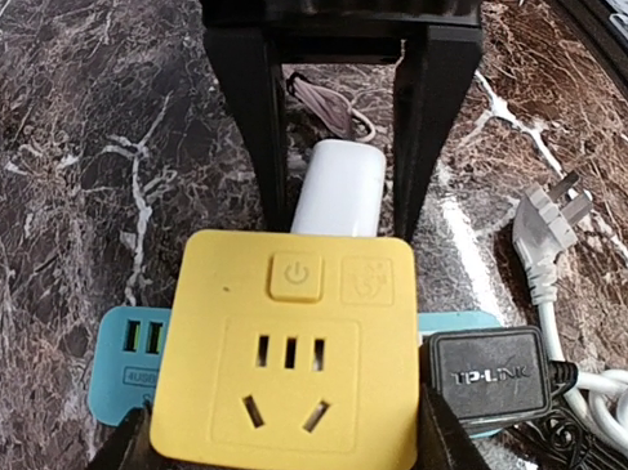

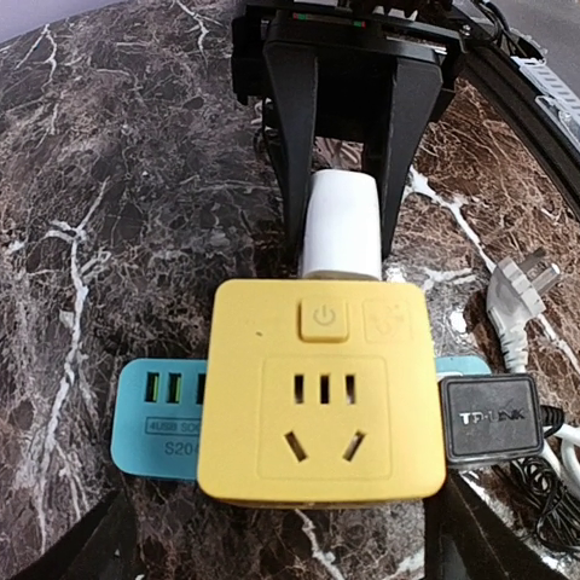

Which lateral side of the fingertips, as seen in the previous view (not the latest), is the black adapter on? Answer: right
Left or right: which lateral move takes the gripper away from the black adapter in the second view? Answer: left
